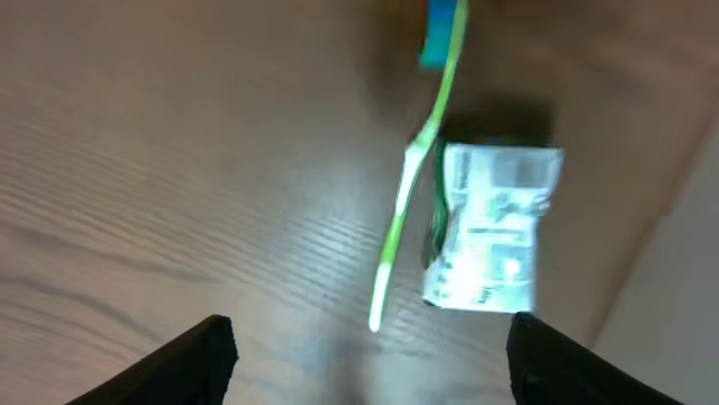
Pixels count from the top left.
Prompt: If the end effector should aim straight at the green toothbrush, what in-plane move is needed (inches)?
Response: Right: 1.1 inches / up: 0.5 inches.

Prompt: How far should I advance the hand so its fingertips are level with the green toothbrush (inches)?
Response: 4.5 inches.

